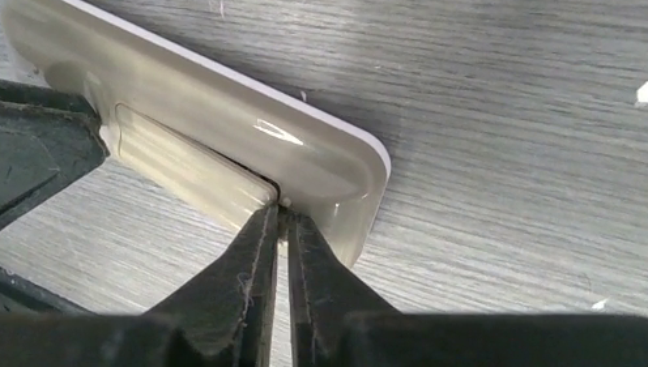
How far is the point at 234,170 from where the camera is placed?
5.98 inches

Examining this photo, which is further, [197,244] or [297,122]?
[197,244]

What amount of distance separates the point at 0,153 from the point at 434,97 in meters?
0.110

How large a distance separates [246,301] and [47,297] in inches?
11.44

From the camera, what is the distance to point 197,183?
0.159 metres

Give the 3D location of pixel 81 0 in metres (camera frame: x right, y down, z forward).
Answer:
(-0.077, -0.058, 0.172)

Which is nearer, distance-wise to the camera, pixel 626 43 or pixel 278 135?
pixel 626 43

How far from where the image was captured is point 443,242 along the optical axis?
0.163 metres

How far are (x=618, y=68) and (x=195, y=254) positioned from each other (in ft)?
0.549

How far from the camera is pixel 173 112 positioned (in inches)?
6.06

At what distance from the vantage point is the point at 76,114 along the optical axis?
0.491ft

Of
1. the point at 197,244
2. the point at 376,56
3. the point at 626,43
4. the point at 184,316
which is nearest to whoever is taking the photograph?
the point at 184,316

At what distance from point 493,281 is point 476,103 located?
57 millimetres

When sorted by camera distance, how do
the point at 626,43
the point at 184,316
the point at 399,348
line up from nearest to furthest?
the point at 399,348 < the point at 184,316 < the point at 626,43

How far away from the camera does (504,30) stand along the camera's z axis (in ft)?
0.393

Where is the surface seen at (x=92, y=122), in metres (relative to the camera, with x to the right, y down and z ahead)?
(-0.065, -0.017, 0.154)

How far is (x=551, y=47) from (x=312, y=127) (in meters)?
0.057

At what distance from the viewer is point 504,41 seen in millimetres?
121

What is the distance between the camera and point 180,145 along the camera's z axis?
156mm

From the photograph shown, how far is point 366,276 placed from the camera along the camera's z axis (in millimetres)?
187

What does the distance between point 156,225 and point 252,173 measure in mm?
95

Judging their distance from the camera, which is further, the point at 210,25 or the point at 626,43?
the point at 210,25

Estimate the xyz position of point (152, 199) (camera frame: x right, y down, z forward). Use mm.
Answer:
(-68, 6, 220)
